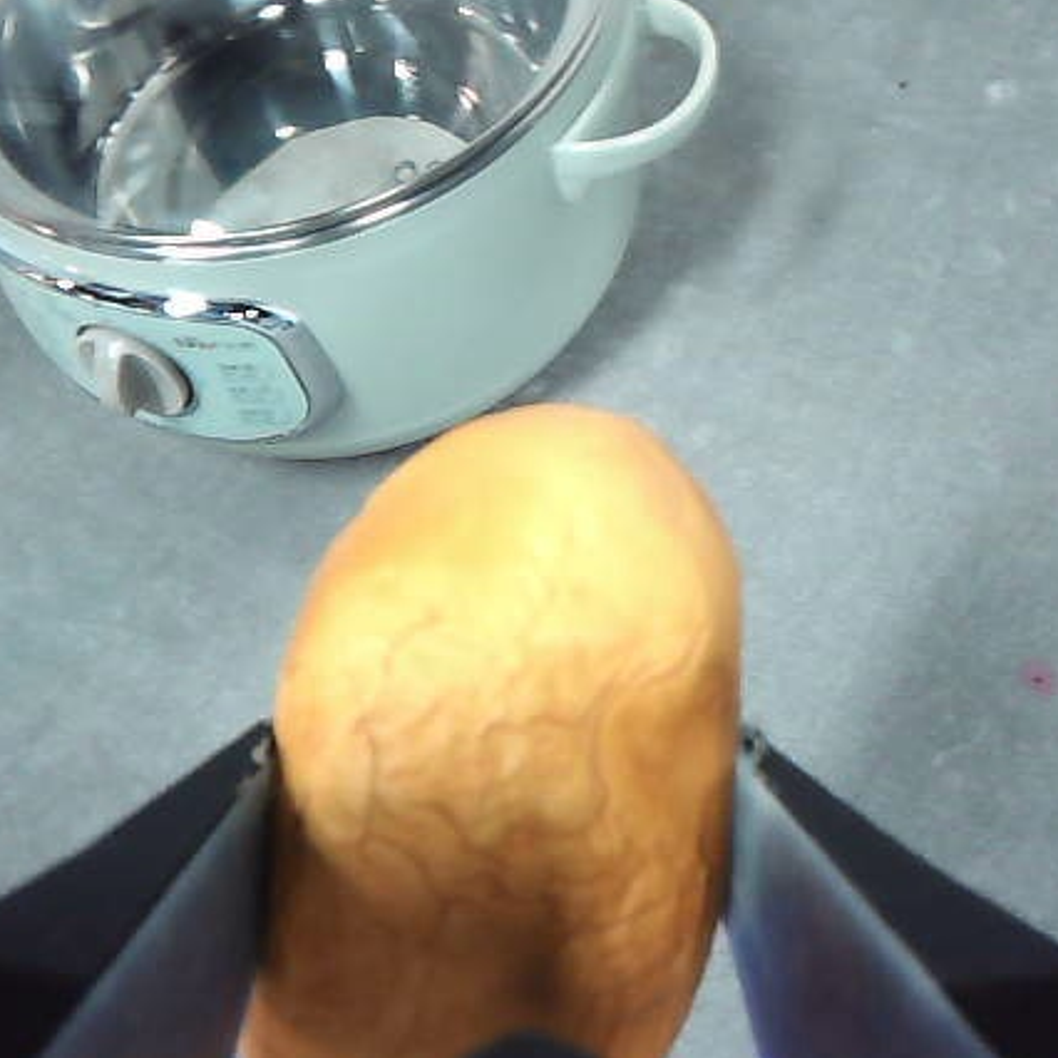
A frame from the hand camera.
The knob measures 4.0 cm across.
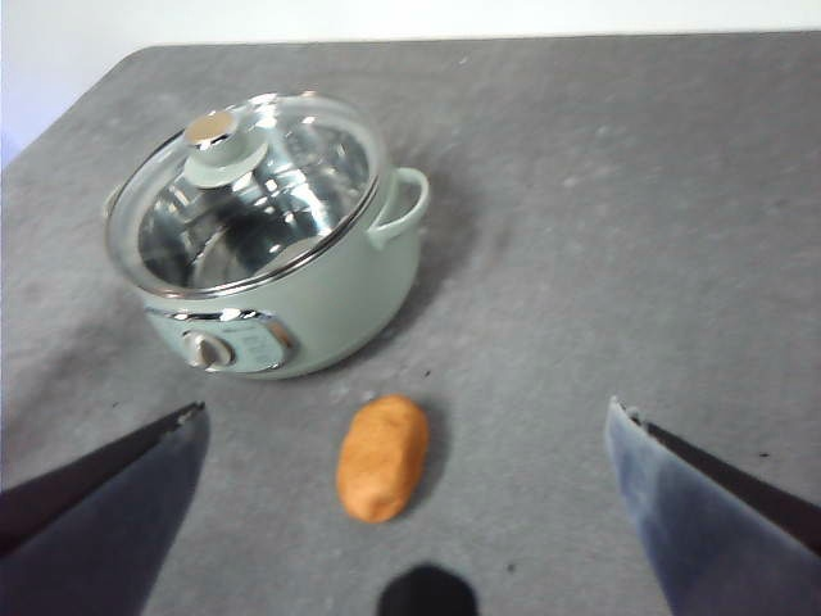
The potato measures 5.9 cm across.
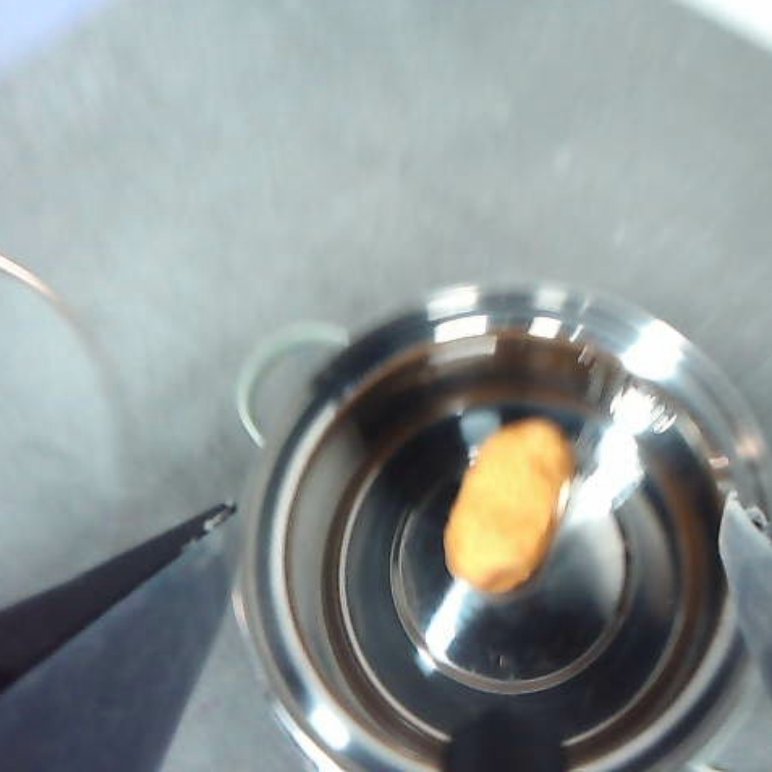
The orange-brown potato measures 4.9 cm across.
